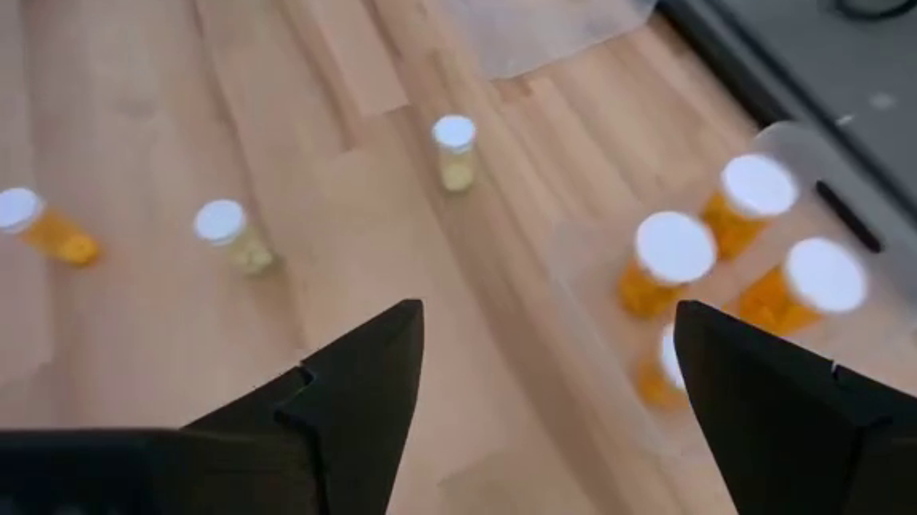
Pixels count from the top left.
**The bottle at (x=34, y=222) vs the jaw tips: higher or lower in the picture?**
higher

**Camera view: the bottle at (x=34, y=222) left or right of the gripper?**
left

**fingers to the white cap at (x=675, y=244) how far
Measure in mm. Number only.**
200

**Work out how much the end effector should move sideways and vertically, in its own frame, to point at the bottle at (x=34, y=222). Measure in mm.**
285 left / 43 down

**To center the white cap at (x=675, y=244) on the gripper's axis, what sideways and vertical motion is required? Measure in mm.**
83 right / 52 down

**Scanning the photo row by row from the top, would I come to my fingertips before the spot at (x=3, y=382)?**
yes

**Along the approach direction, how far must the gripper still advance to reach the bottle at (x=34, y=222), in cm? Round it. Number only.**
18

